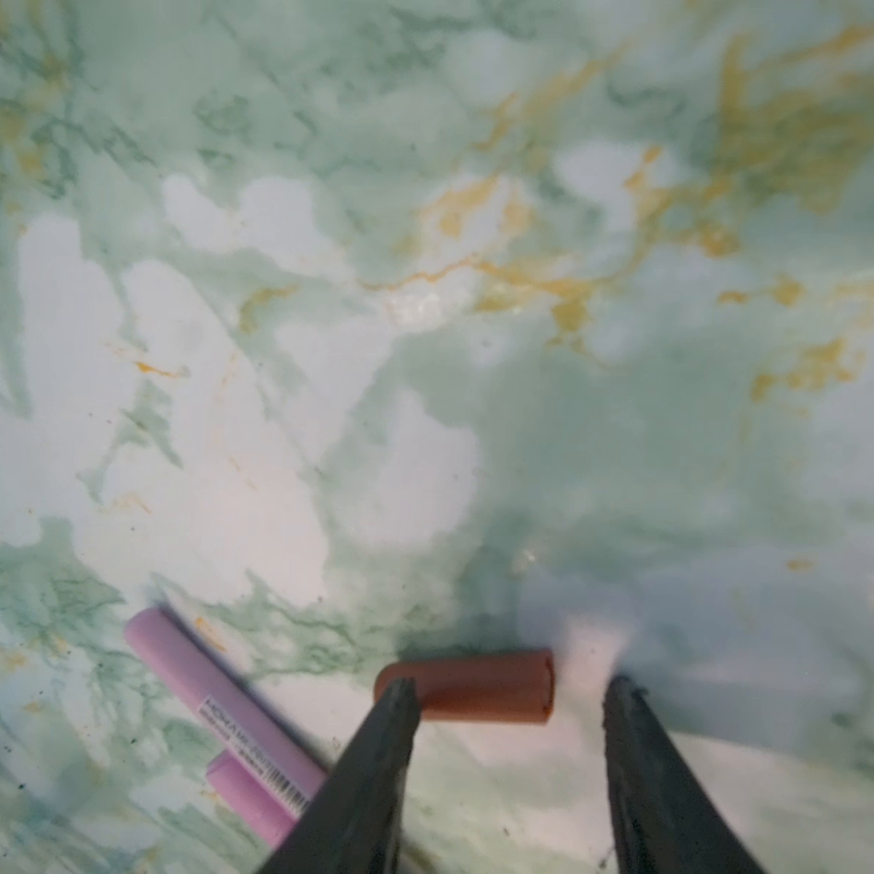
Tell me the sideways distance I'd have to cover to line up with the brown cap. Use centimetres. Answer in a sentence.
To line the gripper up with the brown cap, it needs to move 0.6 centimeters left.
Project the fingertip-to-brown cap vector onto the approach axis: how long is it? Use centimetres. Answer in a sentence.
Only counting the approach direction, the brown cap is forward of the fingertip plane by 0.6 centimeters.
